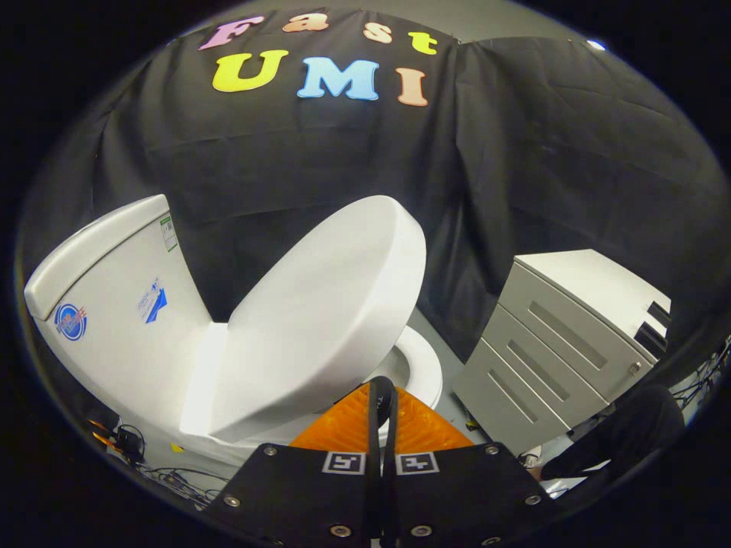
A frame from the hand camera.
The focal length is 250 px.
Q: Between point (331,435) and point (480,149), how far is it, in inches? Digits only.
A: 51.3
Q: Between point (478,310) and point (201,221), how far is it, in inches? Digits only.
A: 53.0
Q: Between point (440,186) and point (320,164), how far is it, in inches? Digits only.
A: 24.4
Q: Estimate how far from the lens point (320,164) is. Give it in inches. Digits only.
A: 35.4
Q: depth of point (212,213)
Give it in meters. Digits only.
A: 0.782
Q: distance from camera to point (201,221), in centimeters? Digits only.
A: 77.2
